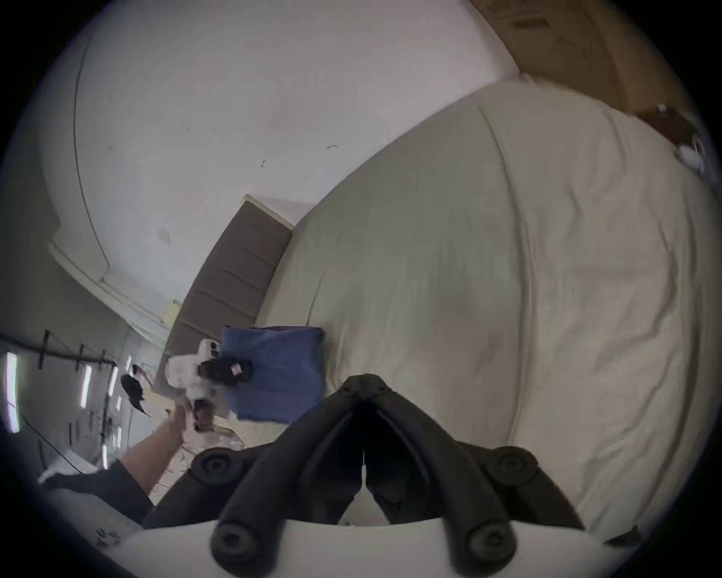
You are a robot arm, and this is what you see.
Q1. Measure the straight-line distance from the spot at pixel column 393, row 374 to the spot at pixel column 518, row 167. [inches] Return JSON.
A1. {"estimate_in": 16.3}

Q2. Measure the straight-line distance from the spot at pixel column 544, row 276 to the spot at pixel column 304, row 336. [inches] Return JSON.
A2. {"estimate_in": 16.4}

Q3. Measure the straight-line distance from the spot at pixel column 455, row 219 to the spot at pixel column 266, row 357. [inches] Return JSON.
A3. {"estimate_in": 17.7}

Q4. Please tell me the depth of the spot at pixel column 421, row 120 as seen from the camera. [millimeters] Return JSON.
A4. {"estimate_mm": 703}

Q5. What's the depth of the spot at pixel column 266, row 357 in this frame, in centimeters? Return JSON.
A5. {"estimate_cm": 40.1}

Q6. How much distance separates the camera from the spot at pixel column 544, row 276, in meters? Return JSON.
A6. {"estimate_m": 0.191}

